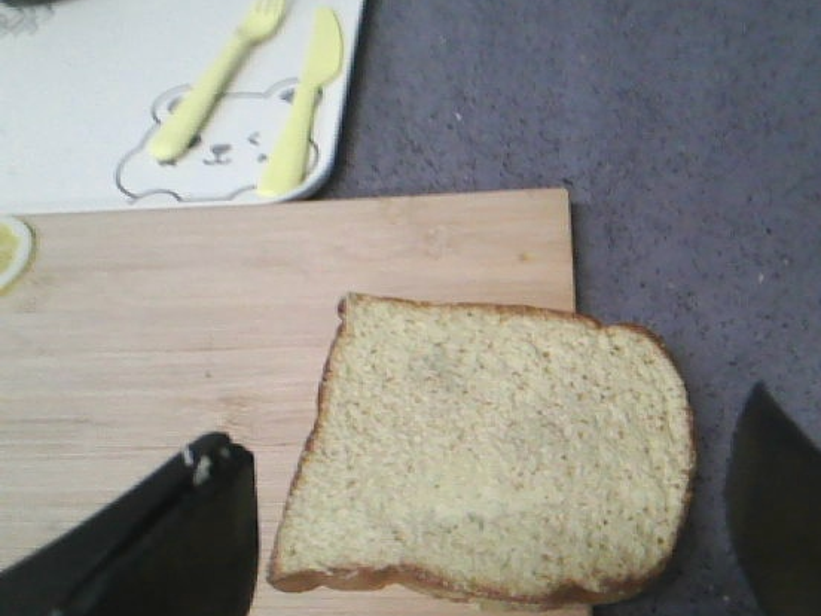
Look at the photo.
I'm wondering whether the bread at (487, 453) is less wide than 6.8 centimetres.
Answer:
no
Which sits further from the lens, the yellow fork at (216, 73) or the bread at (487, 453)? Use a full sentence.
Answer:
From the camera's viewpoint, the farther of the bread at (487, 453) and the yellow fork at (216, 73) is the yellow fork.
